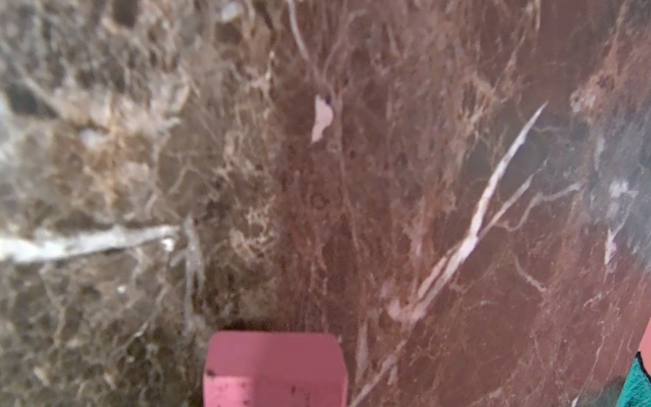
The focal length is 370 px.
**Looking at this photo, is the light pink block at x=274, y=394 farther from the camera than point x=351, y=93?
1: No
2: Yes**
1

**Looking at this photo, is point x=401, y=145 farther from the camera than point x=427, y=333?
1: No
2: Yes**
1

**Looking at this photo, is point x=615, y=377 farther from the camera than point x=282, y=3?
1: No
2: Yes**
2

**How distant is point x=291, y=349 from point x=351, y=93?
1: 3 inches
2: 2 inches
3: 5 inches**
2

